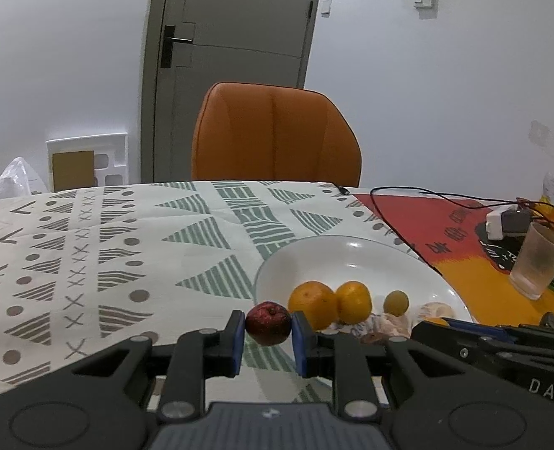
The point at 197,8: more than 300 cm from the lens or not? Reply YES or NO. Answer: NO.
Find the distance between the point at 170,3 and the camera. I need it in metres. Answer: 1.212 m.
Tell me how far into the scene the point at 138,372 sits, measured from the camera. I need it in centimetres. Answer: 7.3 cm.
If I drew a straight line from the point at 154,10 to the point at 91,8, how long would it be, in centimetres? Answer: 33.4 cm.
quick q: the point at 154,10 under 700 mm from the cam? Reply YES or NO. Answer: NO.
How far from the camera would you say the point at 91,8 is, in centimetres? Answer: 105.9 cm.
